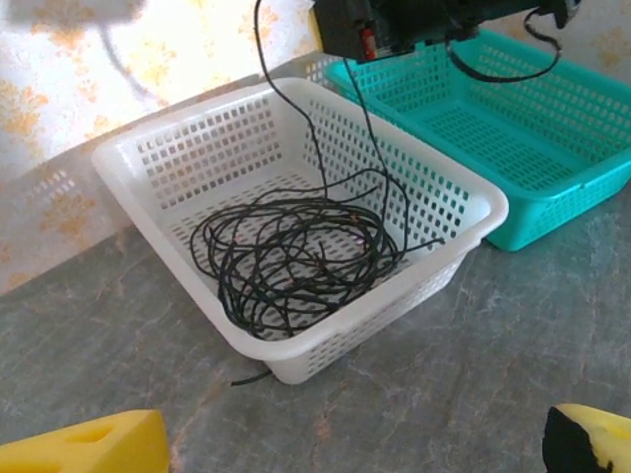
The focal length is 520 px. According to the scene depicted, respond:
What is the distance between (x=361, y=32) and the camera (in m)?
0.356

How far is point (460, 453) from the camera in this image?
381 mm

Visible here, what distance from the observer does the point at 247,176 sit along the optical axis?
2.120 ft

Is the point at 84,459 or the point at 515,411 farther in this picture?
the point at 515,411

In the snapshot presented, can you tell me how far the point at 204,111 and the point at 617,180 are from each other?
1.506ft

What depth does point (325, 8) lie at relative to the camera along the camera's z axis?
386 mm

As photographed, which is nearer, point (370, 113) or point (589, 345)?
point (589, 345)

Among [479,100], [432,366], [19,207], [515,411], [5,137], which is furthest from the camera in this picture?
[479,100]

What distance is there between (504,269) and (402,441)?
0.216 m

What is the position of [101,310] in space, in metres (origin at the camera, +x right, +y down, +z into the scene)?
(-0.207, 0.072, 0.515)

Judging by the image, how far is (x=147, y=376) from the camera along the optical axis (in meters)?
0.453

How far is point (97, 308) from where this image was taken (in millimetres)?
519

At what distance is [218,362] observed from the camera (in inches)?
18.09

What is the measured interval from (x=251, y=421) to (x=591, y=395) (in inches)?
10.83

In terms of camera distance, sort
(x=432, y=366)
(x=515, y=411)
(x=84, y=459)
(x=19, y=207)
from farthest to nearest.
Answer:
(x=19, y=207) → (x=432, y=366) → (x=515, y=411) → (x=84, y=459)

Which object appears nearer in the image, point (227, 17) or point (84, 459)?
point (84, 459)

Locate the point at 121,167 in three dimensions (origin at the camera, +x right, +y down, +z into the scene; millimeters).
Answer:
(-199, -71, 548)

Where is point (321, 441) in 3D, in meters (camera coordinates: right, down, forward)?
(0.005, 0.157, 0.398)

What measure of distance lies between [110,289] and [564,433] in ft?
1.699

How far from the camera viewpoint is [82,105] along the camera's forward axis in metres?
0.536

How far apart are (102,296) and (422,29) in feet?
1.285

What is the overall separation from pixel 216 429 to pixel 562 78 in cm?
56.2

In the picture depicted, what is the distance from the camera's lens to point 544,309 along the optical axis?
18.74 inches
